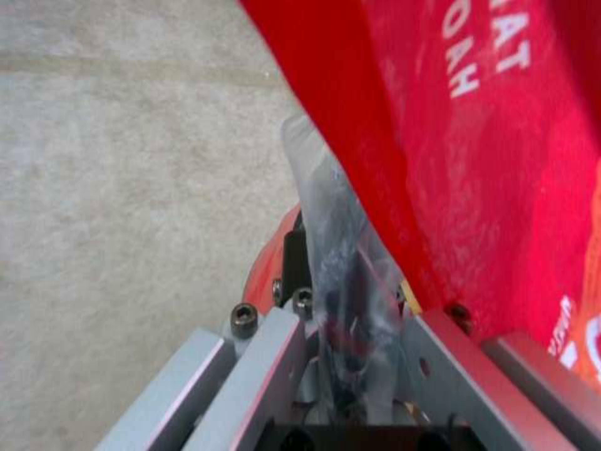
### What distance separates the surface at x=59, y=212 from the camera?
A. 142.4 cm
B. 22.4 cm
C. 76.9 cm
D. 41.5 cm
D. 41.5 cm

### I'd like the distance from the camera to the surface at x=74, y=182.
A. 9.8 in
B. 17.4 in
B. 17.4 in

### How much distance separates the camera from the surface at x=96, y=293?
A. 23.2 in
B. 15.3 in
B. 15.3 in

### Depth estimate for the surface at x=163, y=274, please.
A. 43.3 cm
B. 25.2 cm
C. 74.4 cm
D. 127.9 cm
A. 43.3 cm

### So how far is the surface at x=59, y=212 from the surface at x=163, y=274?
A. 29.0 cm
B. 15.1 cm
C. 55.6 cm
B. 15.1 cm

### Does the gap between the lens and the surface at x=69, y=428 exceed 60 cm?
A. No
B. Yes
A. No

